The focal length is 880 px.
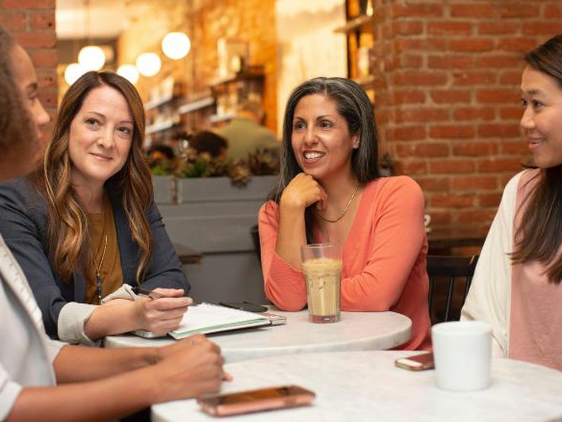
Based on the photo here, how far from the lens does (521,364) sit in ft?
5.05

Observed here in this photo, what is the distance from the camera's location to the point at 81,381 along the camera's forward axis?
162 centimetres

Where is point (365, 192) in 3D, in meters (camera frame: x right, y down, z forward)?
(0.24, -0.05, 2.49)

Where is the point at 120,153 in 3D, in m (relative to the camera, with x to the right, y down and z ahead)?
(-0.43, -0.15, 2.34)

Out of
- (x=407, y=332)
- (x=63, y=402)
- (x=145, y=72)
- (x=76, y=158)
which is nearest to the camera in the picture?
(x=63, y=402)

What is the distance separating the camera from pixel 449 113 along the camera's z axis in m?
4.49

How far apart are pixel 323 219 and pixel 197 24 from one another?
8.57 meters

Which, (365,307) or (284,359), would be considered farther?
(365,307)

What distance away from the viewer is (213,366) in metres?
1.36

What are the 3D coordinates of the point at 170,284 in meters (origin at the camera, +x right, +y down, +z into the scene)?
(-0.30, 0.20, 2.39)

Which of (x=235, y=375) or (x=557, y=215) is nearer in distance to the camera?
(x=235, y=375)

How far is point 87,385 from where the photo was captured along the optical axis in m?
1.31

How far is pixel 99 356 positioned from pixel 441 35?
327 cm

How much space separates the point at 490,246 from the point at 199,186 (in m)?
2.13

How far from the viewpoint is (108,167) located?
2.31 m

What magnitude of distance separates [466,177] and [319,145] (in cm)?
219

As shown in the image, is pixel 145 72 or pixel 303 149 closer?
pixel 303 149

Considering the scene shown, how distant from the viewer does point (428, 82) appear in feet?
14.6

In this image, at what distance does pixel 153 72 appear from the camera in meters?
11.2

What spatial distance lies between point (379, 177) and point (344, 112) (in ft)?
0.72

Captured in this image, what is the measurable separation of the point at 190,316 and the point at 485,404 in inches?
32.1

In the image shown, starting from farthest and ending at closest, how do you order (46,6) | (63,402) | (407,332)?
(46,6) > (407,332) > (63,402)

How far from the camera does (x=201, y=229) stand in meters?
3.96
